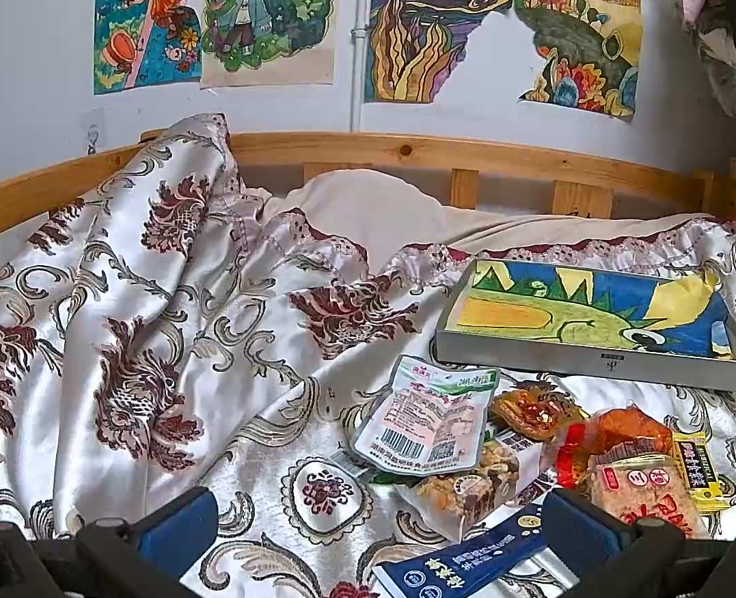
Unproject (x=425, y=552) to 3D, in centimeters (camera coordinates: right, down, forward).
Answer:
(3.4, 15.0, 27.4)

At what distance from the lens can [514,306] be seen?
64.6 centimetres

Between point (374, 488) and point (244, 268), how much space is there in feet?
1.236

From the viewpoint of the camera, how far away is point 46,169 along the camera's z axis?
0.544 metres

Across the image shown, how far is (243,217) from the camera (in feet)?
2.324

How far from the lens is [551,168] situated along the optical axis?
0.852 metres

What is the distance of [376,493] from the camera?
0.327 m

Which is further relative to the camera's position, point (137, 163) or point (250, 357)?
point (137, 163)

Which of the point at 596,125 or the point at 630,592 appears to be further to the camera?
the point at 596,125

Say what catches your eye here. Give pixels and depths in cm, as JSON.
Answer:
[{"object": "navy sachet", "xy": [462, 568], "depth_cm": 25.5}, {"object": "white barcoded pouch", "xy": [431, 418], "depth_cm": 38.9}]

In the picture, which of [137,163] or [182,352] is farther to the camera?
[137,163]

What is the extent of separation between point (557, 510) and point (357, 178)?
0.752m

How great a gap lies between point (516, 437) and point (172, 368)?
308 mm

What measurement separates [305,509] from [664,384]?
0.374 meters

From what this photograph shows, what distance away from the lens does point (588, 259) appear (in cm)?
73.5

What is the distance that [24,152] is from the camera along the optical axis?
0.939 metres

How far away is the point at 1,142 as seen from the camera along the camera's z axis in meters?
0.930

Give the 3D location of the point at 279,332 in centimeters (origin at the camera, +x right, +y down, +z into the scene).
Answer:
(-8.7, 3.2, 49.7)
